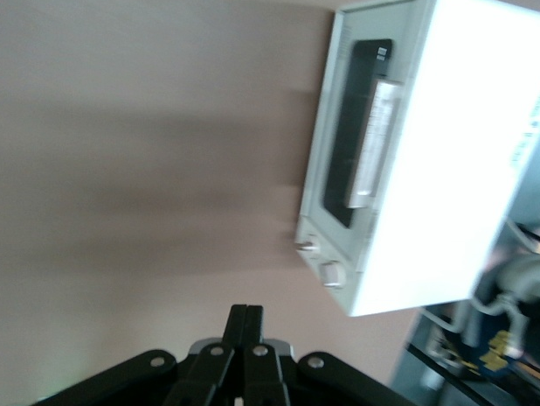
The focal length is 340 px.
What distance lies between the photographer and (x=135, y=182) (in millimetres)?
467

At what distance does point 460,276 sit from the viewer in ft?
1.502

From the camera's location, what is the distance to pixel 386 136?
0.343 metres

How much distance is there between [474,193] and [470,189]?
1.1 cm

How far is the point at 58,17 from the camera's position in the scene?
1.212 feet

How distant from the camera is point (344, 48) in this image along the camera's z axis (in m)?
0.439

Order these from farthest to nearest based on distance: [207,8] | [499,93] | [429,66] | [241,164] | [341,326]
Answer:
[341,326] → [241,164] → [207,8] → [499,93] → [429,66]

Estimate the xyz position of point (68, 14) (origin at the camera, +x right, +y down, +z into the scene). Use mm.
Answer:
(-223, -209, 371)

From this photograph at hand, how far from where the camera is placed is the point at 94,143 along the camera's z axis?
1.411ft

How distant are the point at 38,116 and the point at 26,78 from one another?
0.141 ft

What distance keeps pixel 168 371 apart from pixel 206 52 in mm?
414

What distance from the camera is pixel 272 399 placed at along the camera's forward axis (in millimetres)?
79

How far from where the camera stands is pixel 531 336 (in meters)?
1.402

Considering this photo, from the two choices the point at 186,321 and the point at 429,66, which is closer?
the point at 429,66

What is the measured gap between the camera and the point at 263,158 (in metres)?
0.518

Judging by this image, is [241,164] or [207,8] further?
[241,164]

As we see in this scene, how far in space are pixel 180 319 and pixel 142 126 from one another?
1.094 feet

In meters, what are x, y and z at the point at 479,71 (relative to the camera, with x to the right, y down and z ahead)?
(0.208, -0.131, 0.329)

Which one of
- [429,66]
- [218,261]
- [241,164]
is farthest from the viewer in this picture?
[218,261]

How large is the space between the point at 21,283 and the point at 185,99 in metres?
0.343

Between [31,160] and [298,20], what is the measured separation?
1.276 feet

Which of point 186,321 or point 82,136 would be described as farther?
point 186,321

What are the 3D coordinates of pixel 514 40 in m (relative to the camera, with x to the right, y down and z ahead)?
(0.242, -0.161, 0.328)
